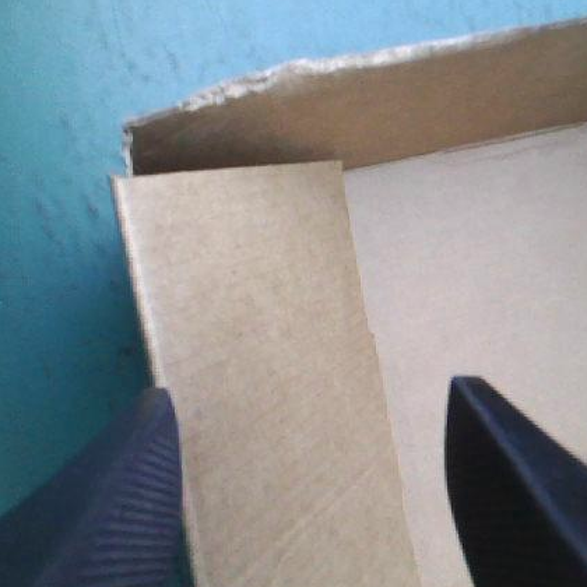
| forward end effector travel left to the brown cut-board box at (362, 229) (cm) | 14 |
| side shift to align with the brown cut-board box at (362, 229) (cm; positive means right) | +2 |
